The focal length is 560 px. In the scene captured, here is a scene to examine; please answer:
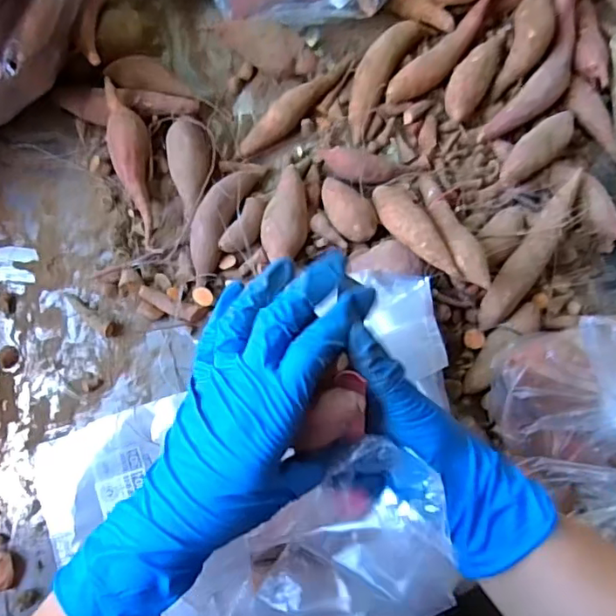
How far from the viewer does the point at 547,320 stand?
49.2cm

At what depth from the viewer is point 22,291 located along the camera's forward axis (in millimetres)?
490

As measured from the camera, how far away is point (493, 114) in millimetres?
550

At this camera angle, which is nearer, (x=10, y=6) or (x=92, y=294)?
(x=10, y=6)

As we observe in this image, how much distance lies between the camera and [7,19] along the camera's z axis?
42.3cm

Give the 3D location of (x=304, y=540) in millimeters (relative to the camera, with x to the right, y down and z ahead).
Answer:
(-2, 127, 296)

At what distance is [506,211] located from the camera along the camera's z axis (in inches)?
19.80

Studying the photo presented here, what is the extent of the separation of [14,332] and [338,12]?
409 millimetres

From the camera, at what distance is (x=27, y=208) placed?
1.682 ft

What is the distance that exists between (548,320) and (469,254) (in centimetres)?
10.5

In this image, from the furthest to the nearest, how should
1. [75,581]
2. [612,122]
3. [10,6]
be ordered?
[612,122]
[10,6]
[75,581]

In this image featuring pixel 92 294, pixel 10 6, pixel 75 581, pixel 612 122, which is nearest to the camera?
pixel 75 581

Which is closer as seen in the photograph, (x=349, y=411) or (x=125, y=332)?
(x=349, y=411)

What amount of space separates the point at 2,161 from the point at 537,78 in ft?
1.596

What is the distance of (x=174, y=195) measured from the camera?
51.5 cm

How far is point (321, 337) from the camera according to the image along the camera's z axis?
280mm

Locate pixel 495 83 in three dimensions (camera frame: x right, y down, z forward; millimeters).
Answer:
(168, -200, 547)

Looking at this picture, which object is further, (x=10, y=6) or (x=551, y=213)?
(x=551, y=213)

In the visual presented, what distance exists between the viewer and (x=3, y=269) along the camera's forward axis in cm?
49.6

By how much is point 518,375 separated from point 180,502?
0.268 metres

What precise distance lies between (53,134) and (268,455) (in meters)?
0.415

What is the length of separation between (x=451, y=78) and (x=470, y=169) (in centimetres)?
8.0

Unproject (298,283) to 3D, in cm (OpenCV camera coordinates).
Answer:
(-0.5, -1.2, 29.5)
